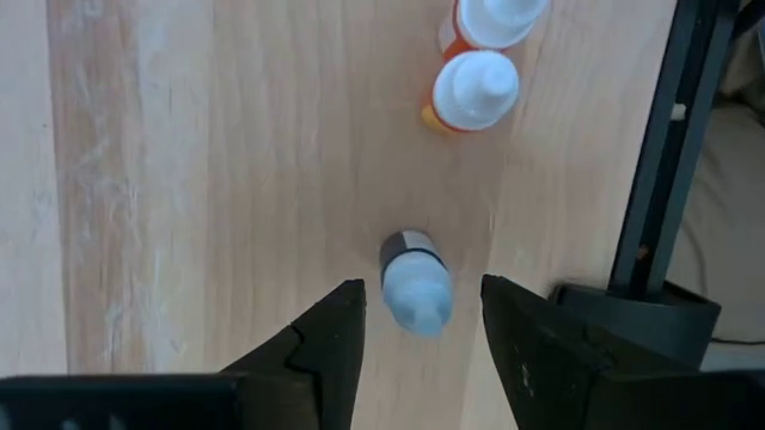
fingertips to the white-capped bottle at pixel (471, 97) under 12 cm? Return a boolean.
True
